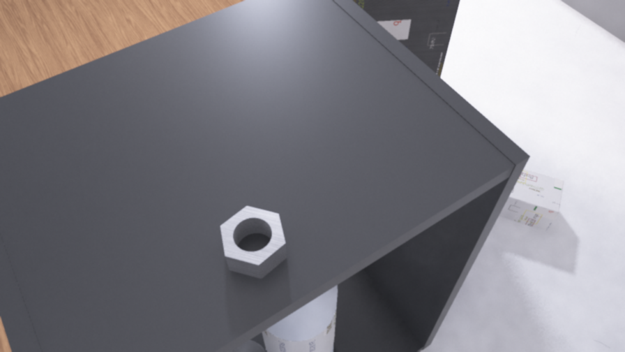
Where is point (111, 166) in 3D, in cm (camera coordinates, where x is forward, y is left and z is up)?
(26.5, 10.0, 0.5)

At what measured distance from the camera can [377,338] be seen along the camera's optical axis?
0.494 metres

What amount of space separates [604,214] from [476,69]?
0.251 metres

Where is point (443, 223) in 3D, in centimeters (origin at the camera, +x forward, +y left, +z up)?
(35.2, -8.7, -3.1)

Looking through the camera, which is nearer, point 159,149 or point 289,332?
point 159,149

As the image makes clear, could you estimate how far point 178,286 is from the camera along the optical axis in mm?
227

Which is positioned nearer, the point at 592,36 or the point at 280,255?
the point at 280,255

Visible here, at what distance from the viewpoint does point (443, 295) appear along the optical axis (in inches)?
15.89

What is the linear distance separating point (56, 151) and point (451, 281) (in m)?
0.271

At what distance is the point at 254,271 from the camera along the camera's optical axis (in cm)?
22.4

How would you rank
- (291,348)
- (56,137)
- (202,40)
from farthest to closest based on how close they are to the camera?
(291,348), (202,40), (56,137)

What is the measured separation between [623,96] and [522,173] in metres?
0.234

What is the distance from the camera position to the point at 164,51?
12.37 inches

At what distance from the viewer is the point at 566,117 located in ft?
2.184

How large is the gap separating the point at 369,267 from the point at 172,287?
12.41 inches

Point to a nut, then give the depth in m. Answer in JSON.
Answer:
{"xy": [249, 226], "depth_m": 0.236}

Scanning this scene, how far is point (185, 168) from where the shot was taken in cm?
26.4

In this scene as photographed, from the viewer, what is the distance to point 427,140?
0.273 m
